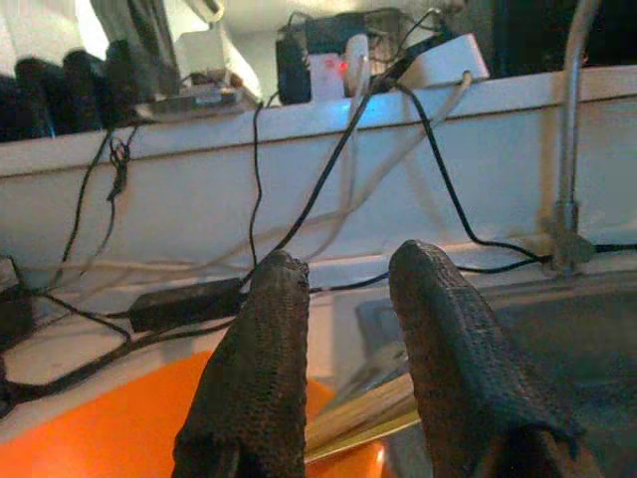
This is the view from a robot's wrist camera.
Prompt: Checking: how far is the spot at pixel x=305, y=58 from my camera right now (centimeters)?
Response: 51.7cm.

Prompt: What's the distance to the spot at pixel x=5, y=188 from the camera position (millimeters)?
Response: 498mm.

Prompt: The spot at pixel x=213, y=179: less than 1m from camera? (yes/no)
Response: Yes.

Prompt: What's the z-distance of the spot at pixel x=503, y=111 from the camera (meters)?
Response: 0.476m.

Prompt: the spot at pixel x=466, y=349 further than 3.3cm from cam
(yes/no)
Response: Yes.

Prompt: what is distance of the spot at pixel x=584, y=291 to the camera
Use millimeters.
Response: 455mm.

